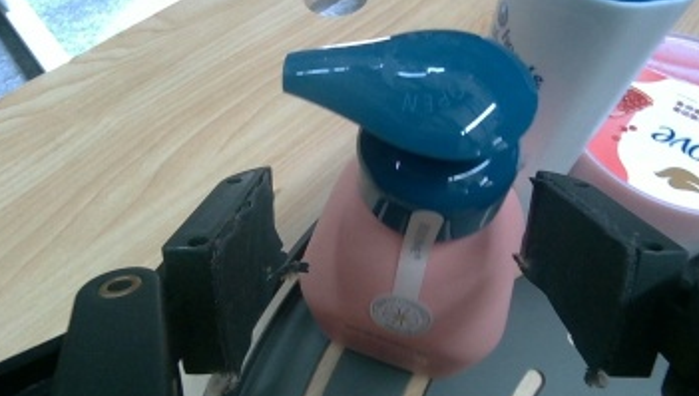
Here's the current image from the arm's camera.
> Checking: how far is the round pink Dove tub at [698, 148] from the pink pump bottle at [415, 247]? Measure in cm. Reply in plain English.
My estimate is 13.3 cm.
> Along the viewing direction, how far away is the pink pump bottle at [415, 247]? Measure in cm. Reply in plain English.
Depth: 10.7 cm.
> How far back from the lens is the round pink Dove tub at [698, 148]? Measure in cm. Reply in plain English.
Its depth is about 16.0 cm.
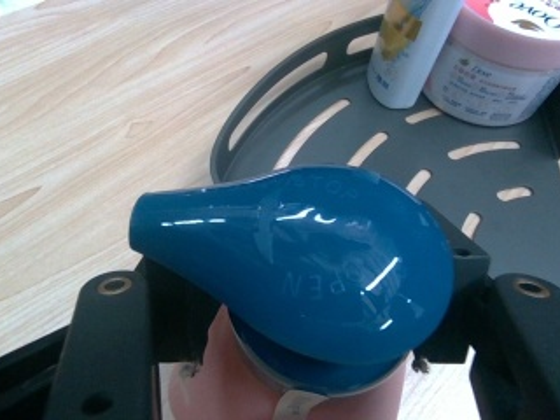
> Checking: how far is the glossy blue teardrop cap at [305, 254] from the surface at [399, 167]? Measure in cm. Reply in plain English.
My estimate is 20.9 cm.
> Along the viewing direction, how far away is the glossy blue teardrop cap at [305, 254]? Measure in cm. Reply in plain English.
Depth: 6.5 cm.
> How far back from the lens is the surface at [399, 167]? Measure in cm. Reply in plain English.
Its depth is about 25.7 cm.
